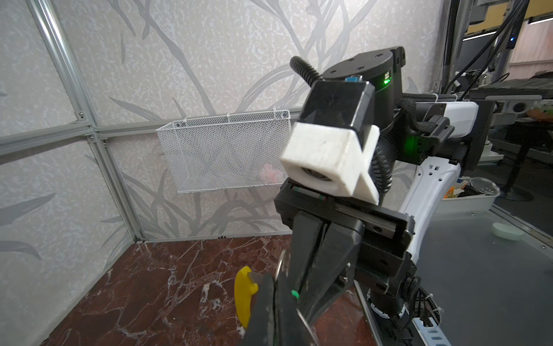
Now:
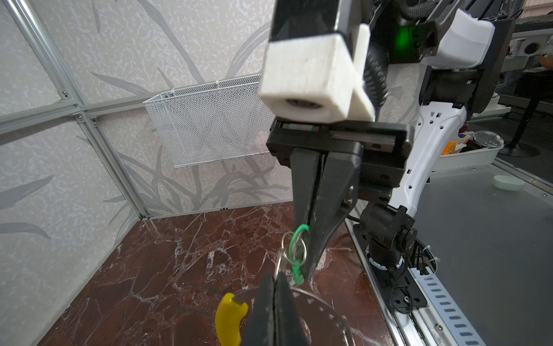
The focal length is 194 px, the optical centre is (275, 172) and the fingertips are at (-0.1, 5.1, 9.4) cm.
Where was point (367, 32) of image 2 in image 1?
[377, 132]
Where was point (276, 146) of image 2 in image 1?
[283, 204]
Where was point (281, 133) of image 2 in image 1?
[289, 194]
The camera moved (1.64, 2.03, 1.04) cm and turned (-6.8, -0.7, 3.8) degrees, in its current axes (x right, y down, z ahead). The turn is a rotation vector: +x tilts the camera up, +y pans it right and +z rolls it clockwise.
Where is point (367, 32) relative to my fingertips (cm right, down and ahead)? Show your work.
Match in image 1: (377, 132)
Lens distortion: small, but non-square pixels can throw off triangulation
Depth by eye ~ 8.8 cm
Right of the camera ~ 4.1 cm
Down from the camera ~ -5.9 cm
From the fingertips = (right, down, depth) - fingertips = (4.1, -5.9, 8.8) - (-0.1, 5.1, 9.4) = (4.2, -11.0, -0.6) cm
Between the fingers? no
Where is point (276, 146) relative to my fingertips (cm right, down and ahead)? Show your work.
Match in image 1: (283, 204)
Lens distortion: small, but non-square pixels can throw off triangulation
Depth by eye ~ 15.4 cm
Right of the camera ~ 0.1 cm
Down from the camera ~ -1.9 cm
From the fingertips = (right, down, depth) - fingertips = (0.1, -1.9, 15.4) - (-0.1, 5.1, 9.4) = (0.2, -7.0, 6.0) cm
Between the fingers? no
